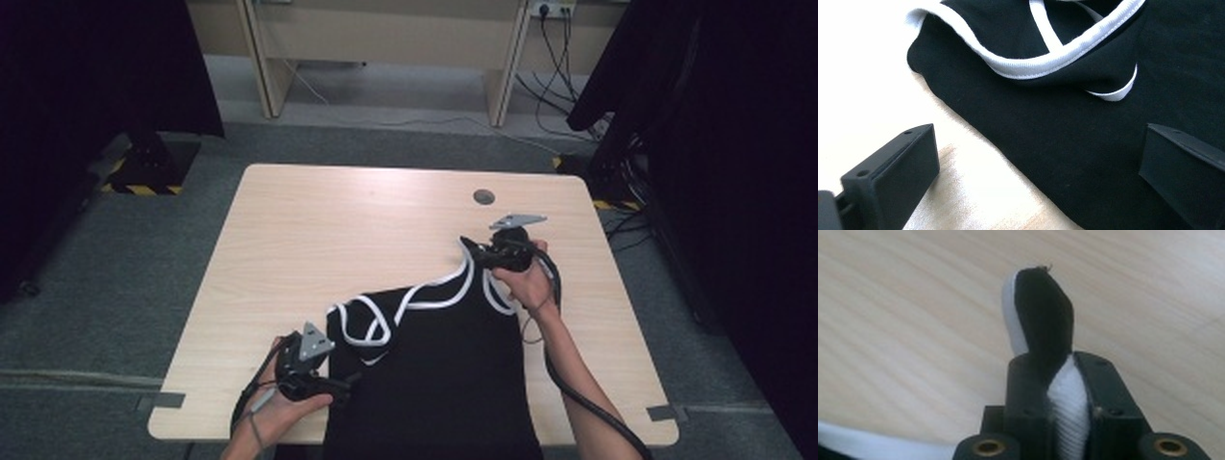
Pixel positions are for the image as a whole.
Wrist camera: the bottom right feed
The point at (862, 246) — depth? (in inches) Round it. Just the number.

8

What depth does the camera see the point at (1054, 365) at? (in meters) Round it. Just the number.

0.10

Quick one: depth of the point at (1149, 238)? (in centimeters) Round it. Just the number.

21

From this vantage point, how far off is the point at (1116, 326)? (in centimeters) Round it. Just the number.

18

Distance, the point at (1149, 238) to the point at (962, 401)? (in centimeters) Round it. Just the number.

13

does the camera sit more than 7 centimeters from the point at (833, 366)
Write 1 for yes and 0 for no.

1

